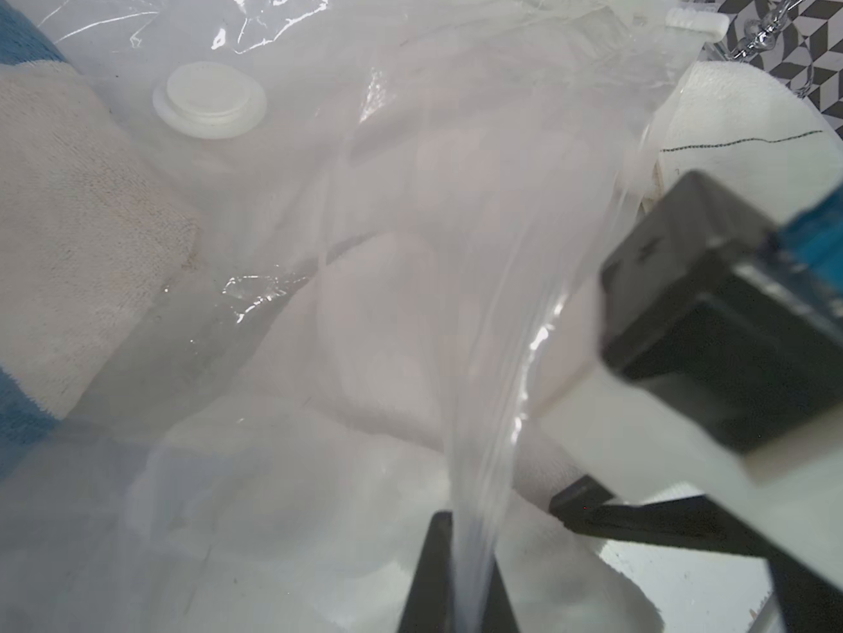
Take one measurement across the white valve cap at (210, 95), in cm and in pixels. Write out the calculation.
True size ≈ 4.1 cm
Edges: (201, 139), (218, 63)
Size in pixels = √((218 − 201)² + (139 − 63)²) = 78 px
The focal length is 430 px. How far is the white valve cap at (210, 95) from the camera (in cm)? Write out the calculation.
Depth = focal length × true size / size in pixels = 430 × 4.1 / 78 = 22.6 cm
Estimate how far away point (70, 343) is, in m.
0.156
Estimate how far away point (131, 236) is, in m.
0.172
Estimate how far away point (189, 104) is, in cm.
21.6
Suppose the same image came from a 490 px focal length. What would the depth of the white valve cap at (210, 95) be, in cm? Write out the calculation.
Depth = focal length × true size / size in pixels = 490 × 4.1 / 78 = 25.8 cm
